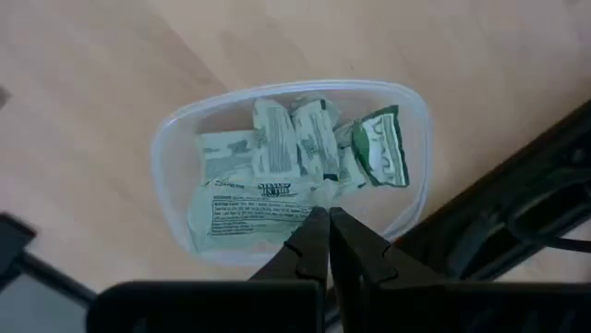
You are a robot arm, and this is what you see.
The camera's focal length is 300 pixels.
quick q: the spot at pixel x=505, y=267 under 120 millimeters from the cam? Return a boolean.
False

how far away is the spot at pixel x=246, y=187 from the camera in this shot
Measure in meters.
0.119 meters.

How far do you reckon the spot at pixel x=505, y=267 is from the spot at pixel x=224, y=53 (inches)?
10.9 inches.

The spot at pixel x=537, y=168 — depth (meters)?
0.213 meters.

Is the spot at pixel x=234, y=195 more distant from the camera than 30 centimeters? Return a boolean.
False

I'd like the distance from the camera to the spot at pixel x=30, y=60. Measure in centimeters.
17.1 centimeters.

